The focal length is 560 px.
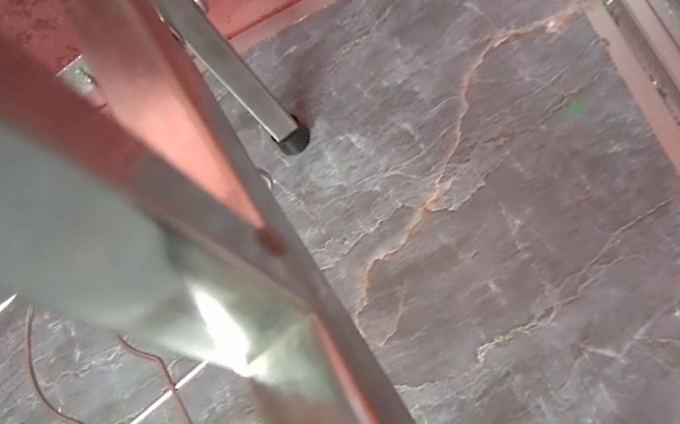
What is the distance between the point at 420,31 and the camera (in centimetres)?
28.2

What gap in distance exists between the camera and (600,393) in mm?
181

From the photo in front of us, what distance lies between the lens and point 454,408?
20.2 cm

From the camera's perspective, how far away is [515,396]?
19.4cm

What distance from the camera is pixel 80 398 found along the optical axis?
280 millimetres

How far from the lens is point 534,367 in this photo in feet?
0.641

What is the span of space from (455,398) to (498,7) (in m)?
0.173

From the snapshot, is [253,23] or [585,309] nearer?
[585,309]

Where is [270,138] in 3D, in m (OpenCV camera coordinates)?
(-0.031, -0.033, 0.294)

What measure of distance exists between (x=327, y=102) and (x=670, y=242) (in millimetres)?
172

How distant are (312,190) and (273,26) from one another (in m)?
0.107

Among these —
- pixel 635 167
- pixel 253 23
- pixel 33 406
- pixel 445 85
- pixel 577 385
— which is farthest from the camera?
pixel 253 23

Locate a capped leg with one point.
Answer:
(292, 136)

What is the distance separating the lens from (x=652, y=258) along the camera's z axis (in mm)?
191

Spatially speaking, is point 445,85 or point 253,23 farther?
point 253,23

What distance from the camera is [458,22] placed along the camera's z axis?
0.902 feet

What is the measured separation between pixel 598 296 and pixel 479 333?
4.8cm

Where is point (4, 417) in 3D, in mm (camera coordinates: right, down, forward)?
(-155, 94, 295)
